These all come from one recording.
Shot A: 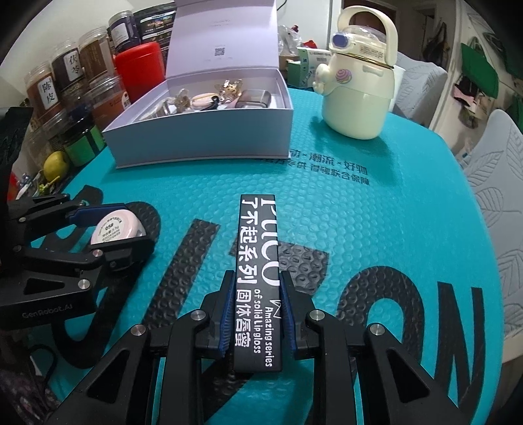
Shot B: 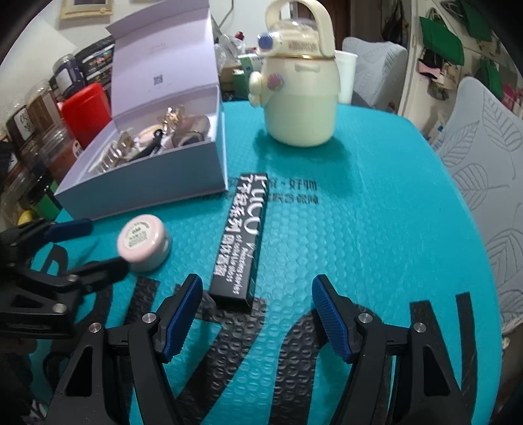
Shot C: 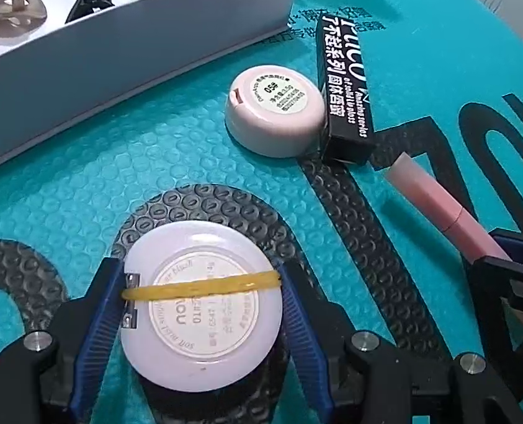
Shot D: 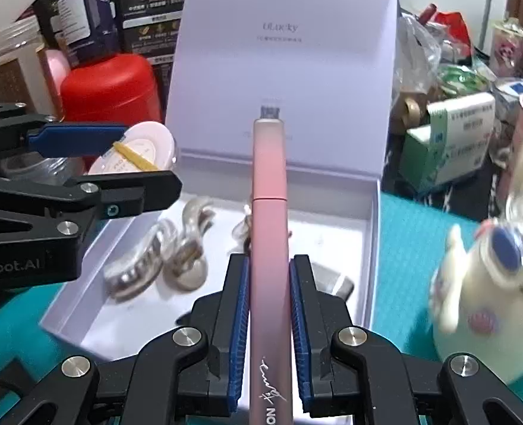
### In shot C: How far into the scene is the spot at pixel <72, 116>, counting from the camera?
16.7 cm

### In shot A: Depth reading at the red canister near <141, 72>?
24.1 cm

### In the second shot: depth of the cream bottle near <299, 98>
17.8 cm

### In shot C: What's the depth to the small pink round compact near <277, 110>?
17.3 cm

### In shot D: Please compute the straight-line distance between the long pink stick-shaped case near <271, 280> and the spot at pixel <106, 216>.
6.9 cm

